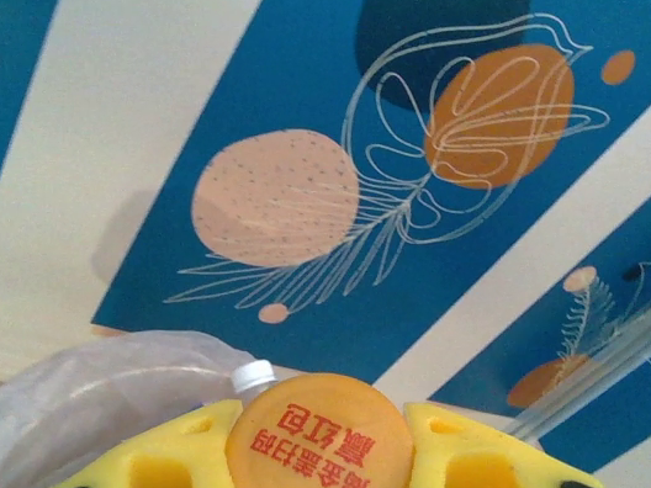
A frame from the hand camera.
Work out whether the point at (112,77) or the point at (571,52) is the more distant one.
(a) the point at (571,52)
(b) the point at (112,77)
a
